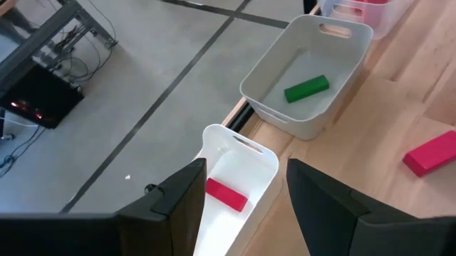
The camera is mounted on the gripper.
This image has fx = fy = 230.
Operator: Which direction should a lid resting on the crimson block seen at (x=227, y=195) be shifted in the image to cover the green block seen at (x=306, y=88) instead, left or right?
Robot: right
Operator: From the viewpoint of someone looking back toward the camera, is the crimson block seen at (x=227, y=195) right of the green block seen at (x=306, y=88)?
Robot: yes
